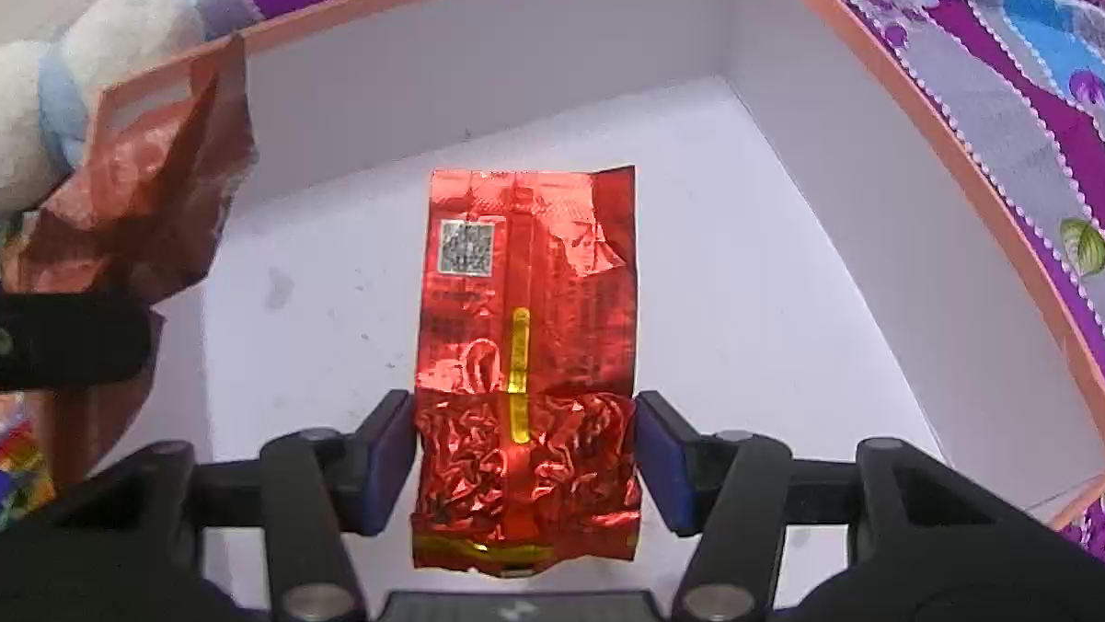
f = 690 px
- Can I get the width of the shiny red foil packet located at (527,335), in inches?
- Somewhere near 1.8 in.
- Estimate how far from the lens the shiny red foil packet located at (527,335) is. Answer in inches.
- 5.8 in from the camera.
